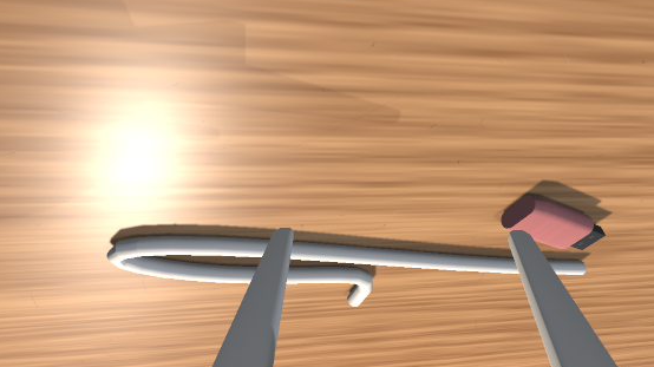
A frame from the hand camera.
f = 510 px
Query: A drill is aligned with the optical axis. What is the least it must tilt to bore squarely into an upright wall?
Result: Around 38°.
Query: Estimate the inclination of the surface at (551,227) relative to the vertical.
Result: Around 90°.
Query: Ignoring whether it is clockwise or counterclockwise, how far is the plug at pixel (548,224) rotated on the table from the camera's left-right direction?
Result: Around 32°.
